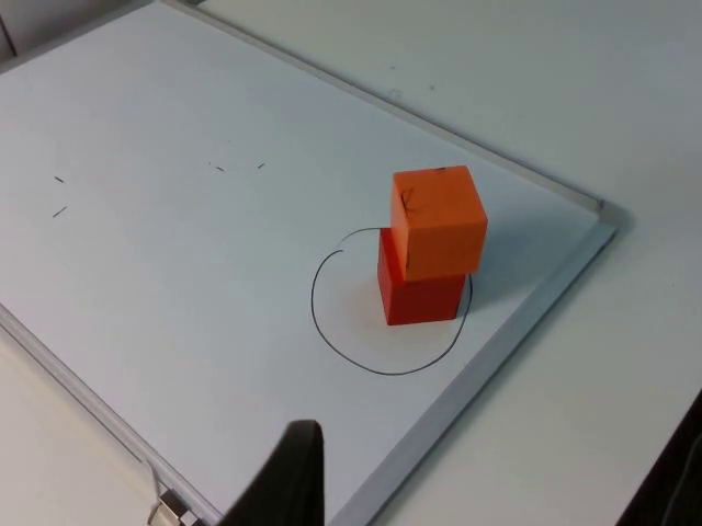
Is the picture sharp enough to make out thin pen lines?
Yes, the focus is clear enough that the thin dark lines are easy to see.
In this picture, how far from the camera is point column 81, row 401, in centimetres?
44.3cm
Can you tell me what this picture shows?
An orange cube is stacked on a red one on a white board with a hand-drawn black loop around the base, while dark shapes poke in at the bottom and right edges.
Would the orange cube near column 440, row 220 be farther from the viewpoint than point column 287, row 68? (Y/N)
N
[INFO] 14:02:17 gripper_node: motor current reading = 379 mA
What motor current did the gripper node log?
The gripper node logged a motor current of 379 mA.
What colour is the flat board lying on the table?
The board is white, with a slightly bluish-grey tint.
